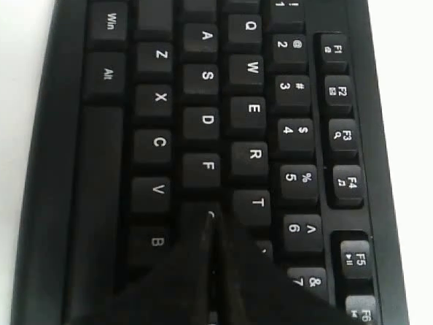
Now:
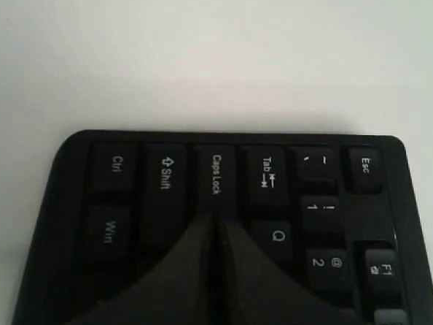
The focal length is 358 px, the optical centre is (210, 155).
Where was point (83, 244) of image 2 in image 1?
[90, 31]
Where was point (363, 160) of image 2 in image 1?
out of view
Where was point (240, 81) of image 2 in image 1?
out of view
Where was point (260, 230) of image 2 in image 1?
[236, 21]
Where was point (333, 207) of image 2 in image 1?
[298, 4]
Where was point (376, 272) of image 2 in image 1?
[329, 51]
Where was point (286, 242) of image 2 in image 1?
[257, 30]
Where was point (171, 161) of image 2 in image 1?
out of view
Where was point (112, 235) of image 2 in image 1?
[114, 24]
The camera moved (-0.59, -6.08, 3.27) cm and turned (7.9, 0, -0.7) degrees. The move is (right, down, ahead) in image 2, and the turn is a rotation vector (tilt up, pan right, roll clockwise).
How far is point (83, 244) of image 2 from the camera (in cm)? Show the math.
Same point in image 1: (90, 31)
Lens distortion: small
With the camera's turn undone = (90, 31) rotated by (-7.9, 0, 0.7) degrees = (96, 83)
Parallax in y = 83 - 244 = -161 px
Pixels from centre = 83 - 155 = -72 px
Depth = (focal length × move down - pixels from centre × move ahead) / parallax = (358 × (-6.08) - (-72) × 3.27) / (-161) = (-2176.64 - (-235.44)) / (-161) = -1941.2 / (-161) = 12.1 cm
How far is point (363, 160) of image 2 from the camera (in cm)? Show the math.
Same point in image 1: out of view, so can't triangulate
Depth by eye ≈ 13.6 cm
